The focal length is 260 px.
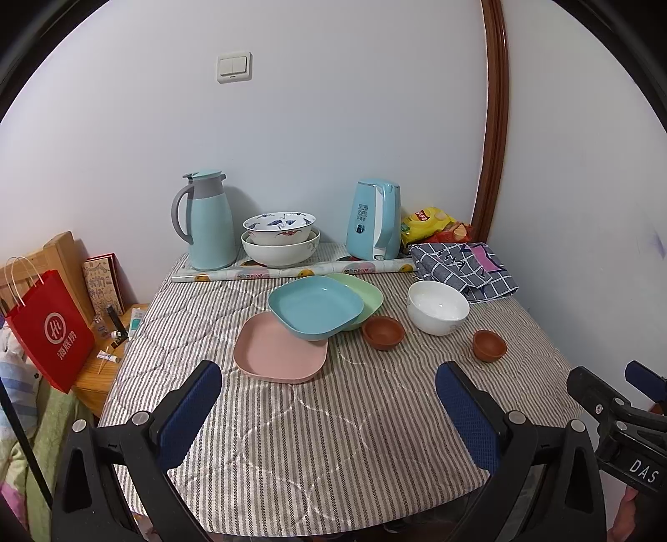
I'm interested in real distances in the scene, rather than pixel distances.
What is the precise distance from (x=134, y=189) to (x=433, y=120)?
36.05 inches

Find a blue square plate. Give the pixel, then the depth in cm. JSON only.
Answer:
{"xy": [315, 307], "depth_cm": 44.9}

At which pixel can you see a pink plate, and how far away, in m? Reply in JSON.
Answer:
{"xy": [279, 355], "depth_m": 0.394}

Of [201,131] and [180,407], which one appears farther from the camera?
[201,131]

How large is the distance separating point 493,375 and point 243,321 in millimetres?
461

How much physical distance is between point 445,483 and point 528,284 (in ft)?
2.159

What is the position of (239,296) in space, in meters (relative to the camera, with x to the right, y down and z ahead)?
(-0.189, 0.014, 0.520)

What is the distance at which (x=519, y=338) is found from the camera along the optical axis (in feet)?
1.428

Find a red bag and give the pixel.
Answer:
(50, 329)

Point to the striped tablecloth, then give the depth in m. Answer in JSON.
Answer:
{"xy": [292, 438], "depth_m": 0.282}

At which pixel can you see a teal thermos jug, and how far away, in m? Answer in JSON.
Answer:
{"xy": [206, 221], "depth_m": 0.534}

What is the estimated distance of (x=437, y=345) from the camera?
0.425 meters

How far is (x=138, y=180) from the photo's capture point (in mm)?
540

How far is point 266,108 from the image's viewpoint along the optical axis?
1.726ft

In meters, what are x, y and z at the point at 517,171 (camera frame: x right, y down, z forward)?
(0.592, -0.374, 0.581)

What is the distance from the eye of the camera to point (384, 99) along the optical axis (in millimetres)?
554

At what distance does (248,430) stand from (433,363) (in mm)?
304

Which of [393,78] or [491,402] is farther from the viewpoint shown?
[393,78]

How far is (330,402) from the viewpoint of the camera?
12.95 inches

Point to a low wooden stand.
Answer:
(109, 371)

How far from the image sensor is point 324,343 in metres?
0.394

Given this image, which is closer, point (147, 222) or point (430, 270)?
point (430, 270)

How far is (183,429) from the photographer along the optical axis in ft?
0.231
